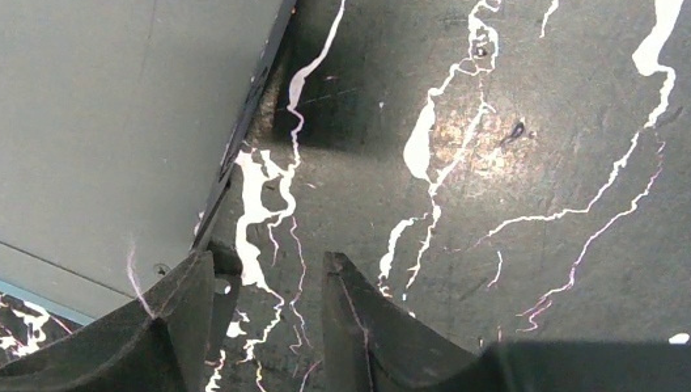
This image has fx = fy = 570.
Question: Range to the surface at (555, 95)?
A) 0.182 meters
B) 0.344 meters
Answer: A)

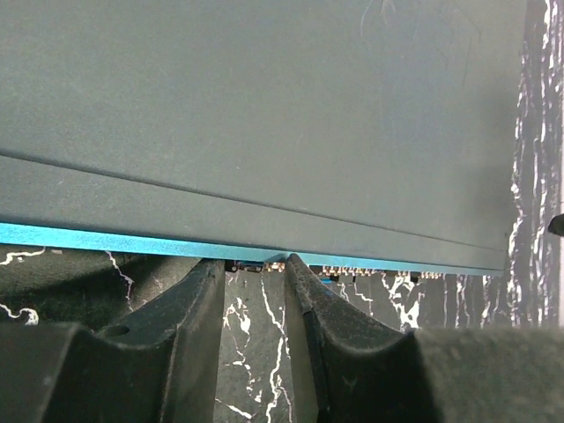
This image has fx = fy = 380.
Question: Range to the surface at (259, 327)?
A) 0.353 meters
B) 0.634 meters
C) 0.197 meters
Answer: C)

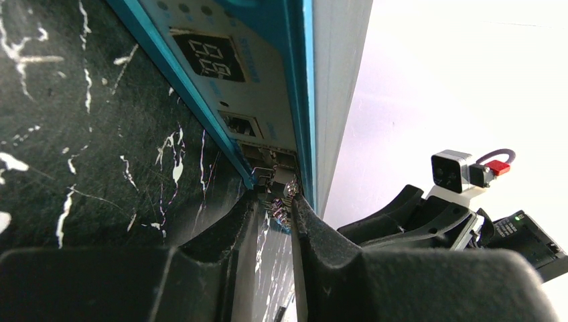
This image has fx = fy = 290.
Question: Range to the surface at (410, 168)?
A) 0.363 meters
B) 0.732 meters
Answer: B)

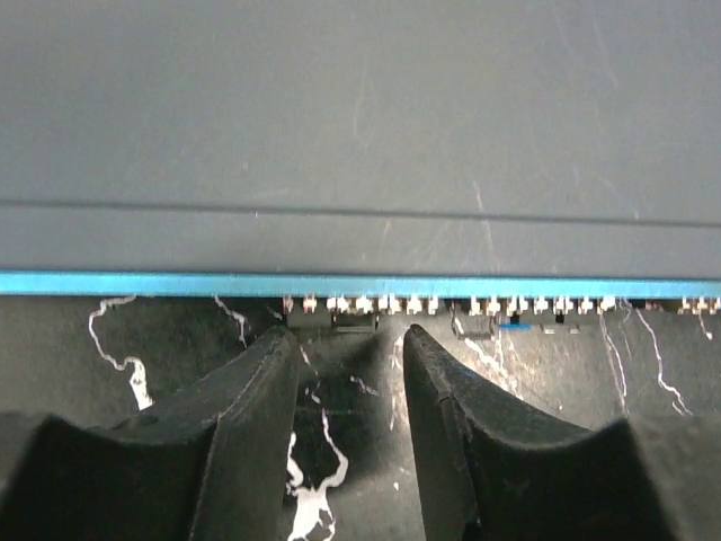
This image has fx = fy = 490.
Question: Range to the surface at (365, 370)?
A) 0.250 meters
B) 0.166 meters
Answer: B)

